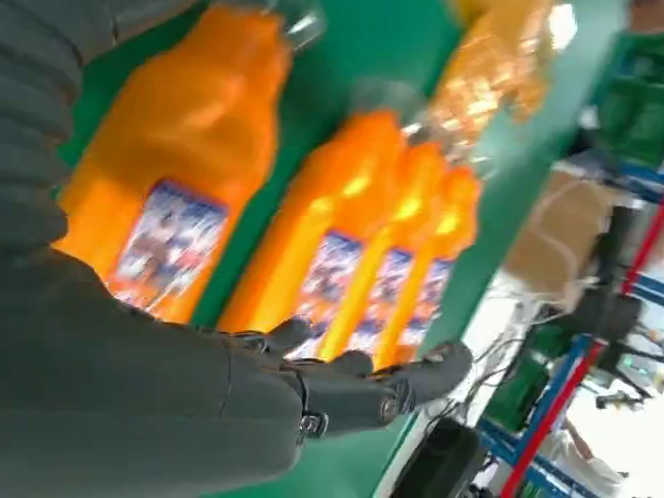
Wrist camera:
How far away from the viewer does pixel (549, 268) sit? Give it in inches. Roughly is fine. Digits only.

32

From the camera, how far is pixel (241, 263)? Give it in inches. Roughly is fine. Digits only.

14

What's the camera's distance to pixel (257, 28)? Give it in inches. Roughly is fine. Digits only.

9

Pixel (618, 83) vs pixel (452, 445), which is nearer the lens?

pixel (452, 445)

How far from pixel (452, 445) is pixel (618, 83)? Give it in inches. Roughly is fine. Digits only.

97

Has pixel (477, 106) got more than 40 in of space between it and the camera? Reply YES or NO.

NO

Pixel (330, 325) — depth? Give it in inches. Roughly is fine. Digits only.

15

